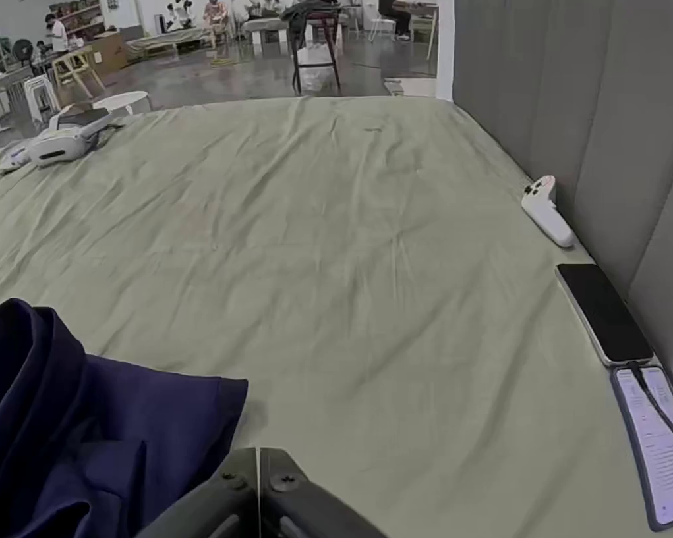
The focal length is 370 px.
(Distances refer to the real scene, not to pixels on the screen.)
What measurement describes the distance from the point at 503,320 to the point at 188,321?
316 mm

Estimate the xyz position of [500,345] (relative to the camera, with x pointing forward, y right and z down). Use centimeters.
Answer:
(33.4, 15.7, 6.9)

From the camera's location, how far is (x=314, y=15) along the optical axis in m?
2.51

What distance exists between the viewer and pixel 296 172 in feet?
1.95

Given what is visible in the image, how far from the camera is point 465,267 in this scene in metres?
0.42

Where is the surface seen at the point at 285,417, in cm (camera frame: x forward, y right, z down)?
(27.4, -3.7, 11.6)

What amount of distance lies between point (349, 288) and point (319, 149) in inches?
14.44

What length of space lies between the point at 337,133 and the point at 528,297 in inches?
20.03

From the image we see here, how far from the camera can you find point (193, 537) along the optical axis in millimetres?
59

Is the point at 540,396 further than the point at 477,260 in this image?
No

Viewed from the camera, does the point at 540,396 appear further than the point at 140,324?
No

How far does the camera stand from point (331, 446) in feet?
0.84

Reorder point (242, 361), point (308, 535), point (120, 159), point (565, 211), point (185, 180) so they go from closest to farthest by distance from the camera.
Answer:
point (308, 535)
point (242, 361)
point (565, 211)
point (185, 180)
point (120, 159)

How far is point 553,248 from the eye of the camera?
0.46 m

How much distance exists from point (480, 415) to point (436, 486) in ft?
0.24

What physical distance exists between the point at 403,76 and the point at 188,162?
12.353ft

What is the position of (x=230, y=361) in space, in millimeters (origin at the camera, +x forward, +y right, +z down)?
(313, -92, 82)

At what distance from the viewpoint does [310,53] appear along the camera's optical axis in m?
2.74

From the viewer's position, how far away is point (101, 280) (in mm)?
389

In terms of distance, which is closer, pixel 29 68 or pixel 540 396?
pixel 540 396

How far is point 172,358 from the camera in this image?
0.31m

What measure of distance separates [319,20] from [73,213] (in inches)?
111.32

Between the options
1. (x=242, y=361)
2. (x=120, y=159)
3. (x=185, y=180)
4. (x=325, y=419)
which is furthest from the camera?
(x=120, y=159)
